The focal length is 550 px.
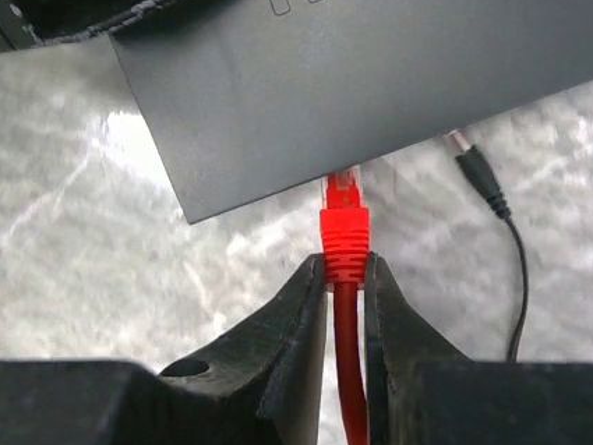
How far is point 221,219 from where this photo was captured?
0.187 metres

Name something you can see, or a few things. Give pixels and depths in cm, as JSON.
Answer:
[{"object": "red plug", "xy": [343, 226], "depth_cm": 13.8}]

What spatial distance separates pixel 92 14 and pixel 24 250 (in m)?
0.104

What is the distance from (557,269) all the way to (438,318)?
1.71 inches

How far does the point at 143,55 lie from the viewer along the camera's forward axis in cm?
14.9

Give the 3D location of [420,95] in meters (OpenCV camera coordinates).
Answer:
(0.033, -0.034, 0.143)

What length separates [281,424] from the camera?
72 mm

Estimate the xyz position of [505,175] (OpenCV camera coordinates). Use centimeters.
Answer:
(6.8, -1.5, 17.2)

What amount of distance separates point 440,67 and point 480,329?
9.4cm

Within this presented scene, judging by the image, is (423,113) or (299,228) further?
(299,228)

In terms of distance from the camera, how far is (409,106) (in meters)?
0.144

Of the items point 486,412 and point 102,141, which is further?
point 102,141

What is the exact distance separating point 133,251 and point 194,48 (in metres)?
0.078

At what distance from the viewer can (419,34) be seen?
5.46 inches

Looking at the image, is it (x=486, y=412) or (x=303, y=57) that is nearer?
(x=486, y=412)

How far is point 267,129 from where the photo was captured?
0.149 meters

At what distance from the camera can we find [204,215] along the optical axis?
0.521 ft

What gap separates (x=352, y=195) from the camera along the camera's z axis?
0.144 m
